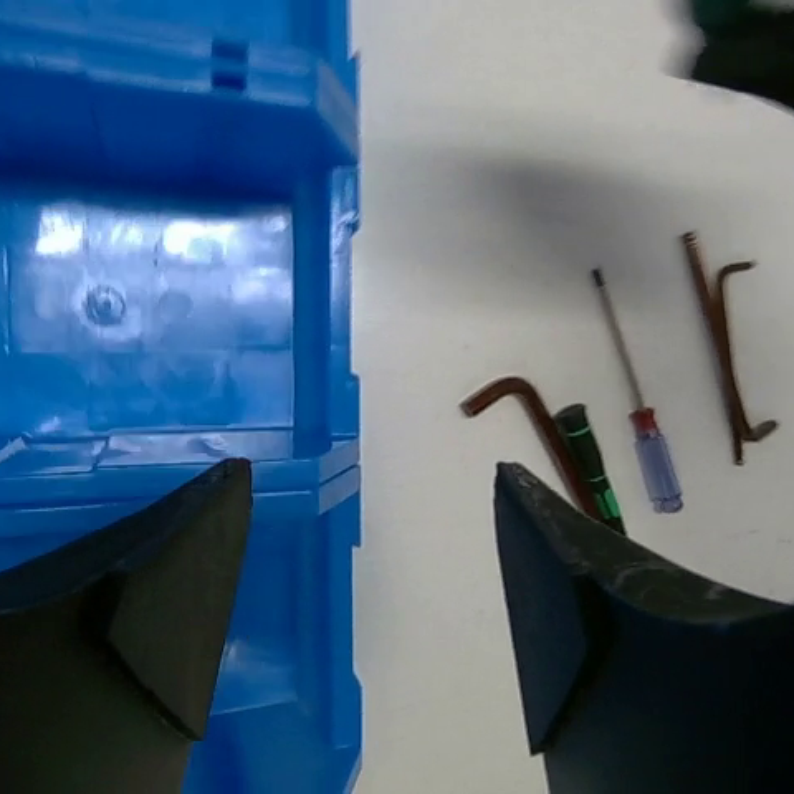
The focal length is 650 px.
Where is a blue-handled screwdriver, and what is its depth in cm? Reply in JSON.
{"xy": [654, 454], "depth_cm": 43.3}
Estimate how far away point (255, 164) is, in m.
0.302
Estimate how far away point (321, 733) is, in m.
0.324
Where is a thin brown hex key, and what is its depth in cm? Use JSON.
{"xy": [510, 387], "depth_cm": 39.9}
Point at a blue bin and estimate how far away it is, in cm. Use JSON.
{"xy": [116, 182], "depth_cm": 31.6}
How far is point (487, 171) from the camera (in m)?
0.393
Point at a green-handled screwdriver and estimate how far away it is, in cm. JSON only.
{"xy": [573, 420], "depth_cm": 40.7}
